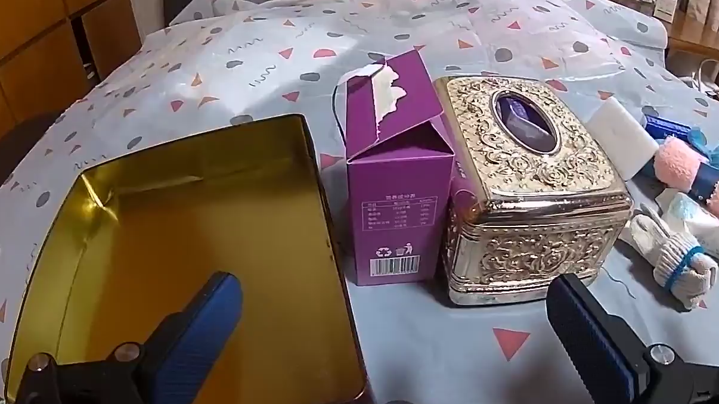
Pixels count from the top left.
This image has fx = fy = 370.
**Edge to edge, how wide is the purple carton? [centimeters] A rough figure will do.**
I'd say 6 cm.

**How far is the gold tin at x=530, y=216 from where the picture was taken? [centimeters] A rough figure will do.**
About 20 cm.

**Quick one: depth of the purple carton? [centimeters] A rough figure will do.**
It's 20 cm away.

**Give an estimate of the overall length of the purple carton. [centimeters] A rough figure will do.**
Roughly 16 cm.

